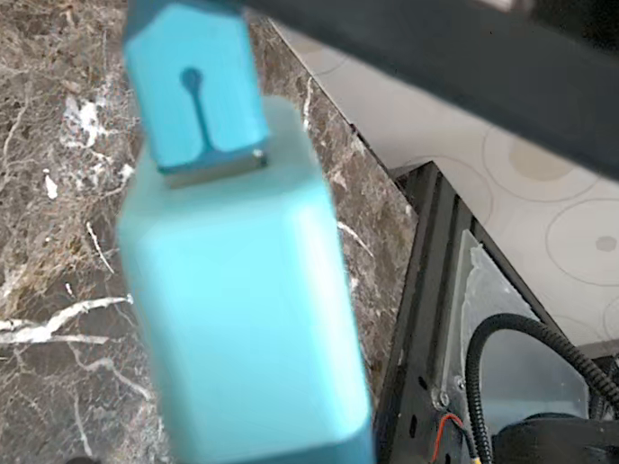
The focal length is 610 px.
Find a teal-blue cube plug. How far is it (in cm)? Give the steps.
Location: (235, 263)
Opposite edges: (144, 341), (349, 292)
Apparent span = sqrt((349 - 144)**2 + (341 - 292)**2) = 211 px
Actual span ~ 2.5 cm
Distance = focal length * actual span / apparent span = 610 * 2.5 / 211 = 7.2 cm
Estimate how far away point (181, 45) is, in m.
0.069
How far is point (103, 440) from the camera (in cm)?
27.5
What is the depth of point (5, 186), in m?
0.289
